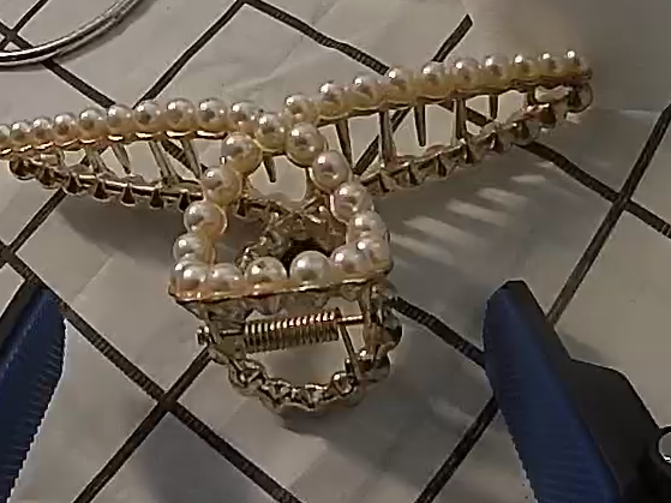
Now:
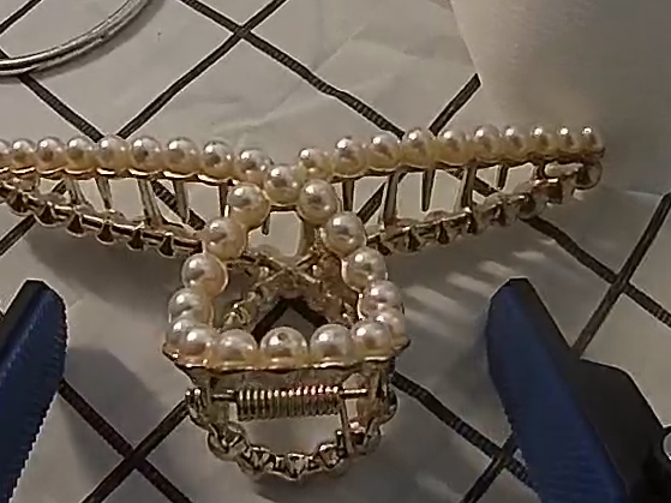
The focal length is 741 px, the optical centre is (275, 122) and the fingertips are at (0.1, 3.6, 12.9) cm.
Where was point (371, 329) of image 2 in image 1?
[350, 254]
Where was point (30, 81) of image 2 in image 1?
[53, 65]
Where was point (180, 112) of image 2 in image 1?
[193, 77]
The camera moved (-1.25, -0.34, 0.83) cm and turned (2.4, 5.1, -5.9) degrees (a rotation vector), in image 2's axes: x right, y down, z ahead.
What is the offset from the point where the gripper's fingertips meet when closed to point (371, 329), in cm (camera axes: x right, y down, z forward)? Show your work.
In image 1: (350, 254)
Lens distortion: small
Without the rotation = (350, 254) rotated by (-2.4, -5.1, 5.9) degrees = (269, 289)
Parallax in x = 269 − 371 = -102 px
Pixels from centre = 269 − 275 = -6 px
Depth = (focal length × move right − pixels from centre × move ahead) / parallax = (741 × (-1.25) − (-6) × 0.83) / (-102) = (-926.25 − (-4.98)) / (-102) = -921.27 / (-102) = 9.0 cm
Right of the camera = (x − centre x) × depth / focal length = (371 − 275) × 9.0 / 741 = 1.2 cm
Down from the camera = (y − centre y) × depth / focal length = (329 − 122) × 9.0 / 741 = 2.5 cm
Offset = (right, down, depth) − fingertips = (1.2, 2.5, 9.0) − (0.1, 3.6, 12.9) = (1.1, -1.1, -3.9) cm
If I closed now, would that point be between the fingertips? no
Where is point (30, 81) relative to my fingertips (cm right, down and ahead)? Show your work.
In image 1: (53, 65)
Lens distortion: small
Without the rotation = (53, 65) rotated by (-2.4, -5.1, 5.9) degrees = (-14, 68)
Parallax in x = -14 − 30 = -44 px
Pixels from centre = -14 − 275 = -289 px
Depth = (focal length × move right − pixels from centre × move ahead) / parallax = (741 × (-1.25) − (-289) × 0.83) / (-44) = (-926.25 − (-239.87)) / (-44) = -686.38 / (-44) = 15.6 cm
Right of the camera ≈ -5.4 cm
Down from the camera ≈ -0.9 cm
Offset = (right, down, depth) − fingertips = (-5.4, -0.9, 15.6) − (0.1, 3.6, 12.9) = (-5.5, -4.5, 2.7) cm
If I closed now, would that point be between the fingertips? no
